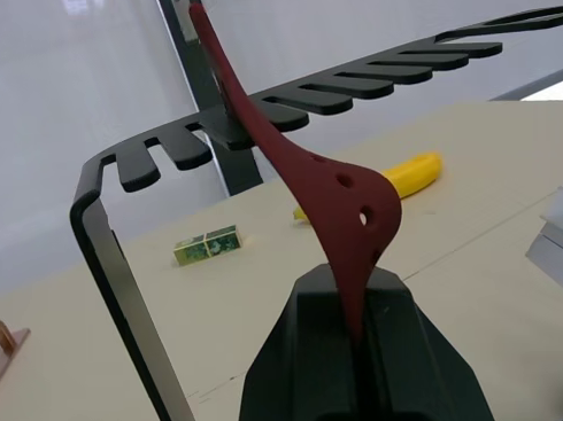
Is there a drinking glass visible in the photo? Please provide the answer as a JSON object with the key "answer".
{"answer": "no"}
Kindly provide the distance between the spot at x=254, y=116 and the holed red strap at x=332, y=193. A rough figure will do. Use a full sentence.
Measured point to point, the spot at x=254, y=116 and the holed red strap at x=332, y=193 are 2 cm apart.
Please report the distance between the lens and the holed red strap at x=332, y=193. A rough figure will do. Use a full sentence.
The holed red strap at x=332, y=193 is at a depth of 8 cm.
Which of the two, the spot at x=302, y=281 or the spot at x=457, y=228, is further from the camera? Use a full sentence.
Of the spot at x=302, y=281 and the spot at x=457, y=228, the one sitting further away is the spot at x=457, y=228.
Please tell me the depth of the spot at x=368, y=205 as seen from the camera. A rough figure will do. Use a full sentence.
The distance from the camera to the spot at x=368, y=205 is 8 cm.
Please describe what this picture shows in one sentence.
A dark gripper holds a dark red strap with holes in it against a black slotted rack, with a yellow object and a small green patterned box on the pale surface behind.
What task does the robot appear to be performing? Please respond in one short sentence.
The gripper appears to be hanging a strap on a rack or removing it from one.
